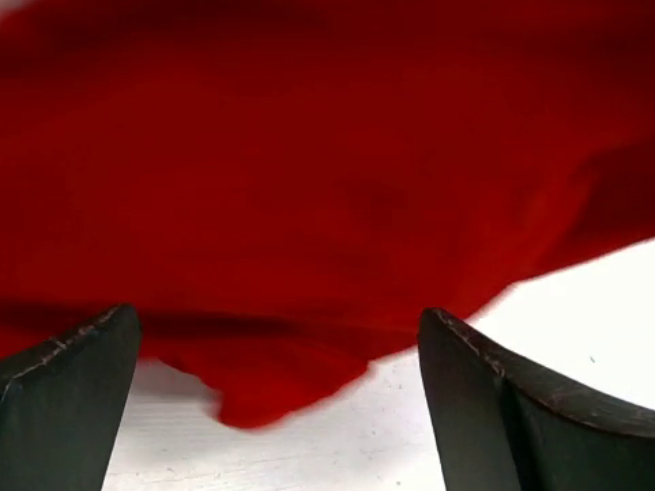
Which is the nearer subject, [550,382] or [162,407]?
[550,382]

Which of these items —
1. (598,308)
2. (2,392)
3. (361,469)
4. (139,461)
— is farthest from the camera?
(598,308)

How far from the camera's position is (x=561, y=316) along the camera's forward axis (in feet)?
1.719

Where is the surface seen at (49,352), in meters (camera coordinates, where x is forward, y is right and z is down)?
(0.102, -0.055, 0.021)

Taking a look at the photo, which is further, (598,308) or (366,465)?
(598,308)

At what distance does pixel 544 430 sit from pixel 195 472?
0.872ft

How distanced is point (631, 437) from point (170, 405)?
0.281 metres

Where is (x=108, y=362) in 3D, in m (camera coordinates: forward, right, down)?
(0.124, -0.053, 0.028)

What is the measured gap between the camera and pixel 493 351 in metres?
0.108

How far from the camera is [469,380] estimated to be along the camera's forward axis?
10.6cm

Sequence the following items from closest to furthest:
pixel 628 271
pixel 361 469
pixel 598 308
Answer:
pixel 361 469 < pixel 598 308 < pixel 628 271

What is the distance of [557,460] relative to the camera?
0.233ft

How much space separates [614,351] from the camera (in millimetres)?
554

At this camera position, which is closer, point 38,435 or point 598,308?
point 38,435

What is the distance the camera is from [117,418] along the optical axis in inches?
5.08

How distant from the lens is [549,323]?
51.1cm

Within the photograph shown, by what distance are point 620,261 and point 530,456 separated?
0.612 meters

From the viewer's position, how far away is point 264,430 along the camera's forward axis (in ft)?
1.068

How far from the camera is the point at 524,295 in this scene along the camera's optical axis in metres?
0.504

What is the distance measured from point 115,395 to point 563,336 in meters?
0.477

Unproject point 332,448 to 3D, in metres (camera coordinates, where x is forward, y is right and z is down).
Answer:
(0.347, 0.003, 0.133)

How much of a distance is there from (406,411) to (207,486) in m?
0.156

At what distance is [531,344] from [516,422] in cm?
43.6
